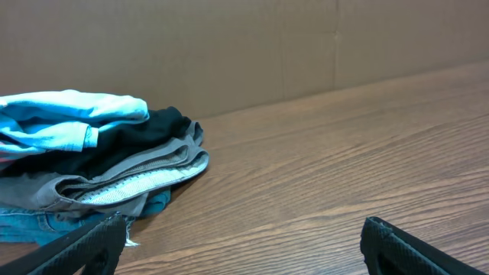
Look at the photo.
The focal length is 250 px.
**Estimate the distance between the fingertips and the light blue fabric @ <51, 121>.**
28.1 cm

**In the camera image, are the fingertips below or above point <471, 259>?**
above

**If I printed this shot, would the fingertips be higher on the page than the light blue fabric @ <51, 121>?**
no

